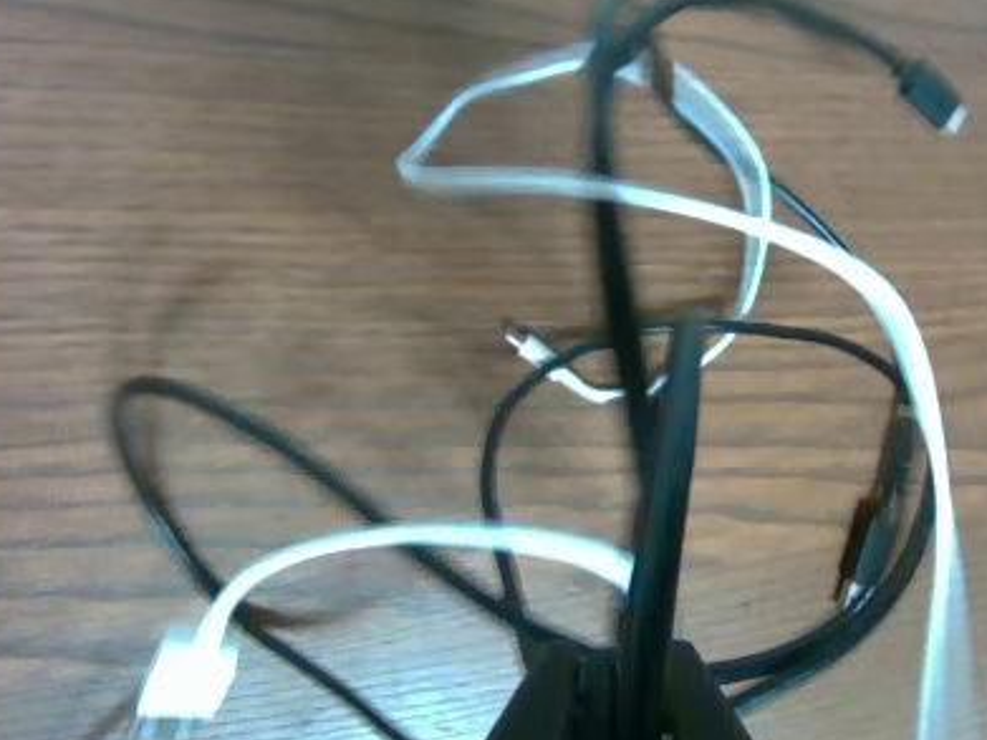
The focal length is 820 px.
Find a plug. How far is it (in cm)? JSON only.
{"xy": [195, 665], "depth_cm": 25.5}
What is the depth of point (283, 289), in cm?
26.6
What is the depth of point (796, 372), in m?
0.323
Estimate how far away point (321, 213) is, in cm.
27.0
